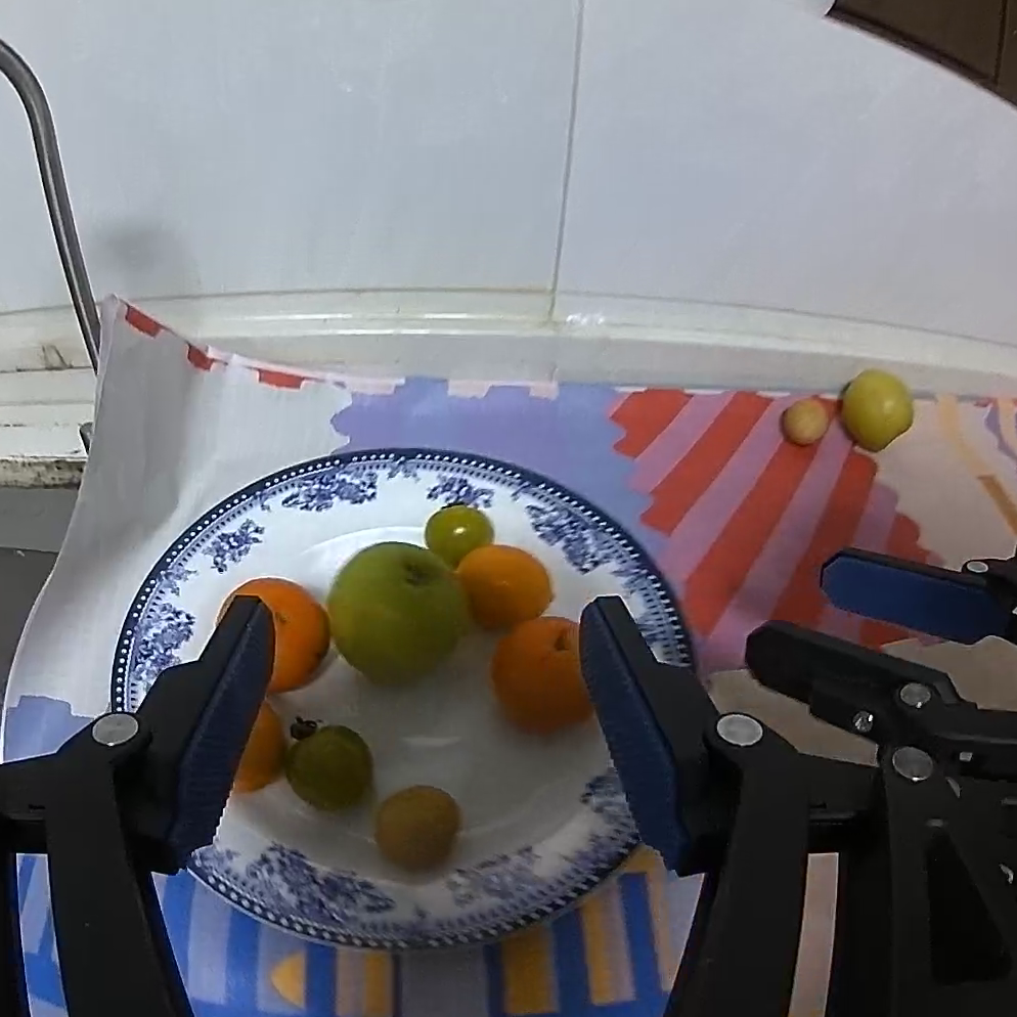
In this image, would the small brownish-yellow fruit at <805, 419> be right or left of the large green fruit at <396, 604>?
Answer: right
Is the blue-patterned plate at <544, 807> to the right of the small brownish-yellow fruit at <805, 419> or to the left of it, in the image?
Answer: left
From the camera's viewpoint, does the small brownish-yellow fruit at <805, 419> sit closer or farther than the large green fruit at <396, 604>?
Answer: farther
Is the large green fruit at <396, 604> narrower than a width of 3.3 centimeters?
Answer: no
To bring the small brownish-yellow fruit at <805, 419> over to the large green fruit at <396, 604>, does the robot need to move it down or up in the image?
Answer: down
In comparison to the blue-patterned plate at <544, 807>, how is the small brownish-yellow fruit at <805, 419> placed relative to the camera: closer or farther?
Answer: farther
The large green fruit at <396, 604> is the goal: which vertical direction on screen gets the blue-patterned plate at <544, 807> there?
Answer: up
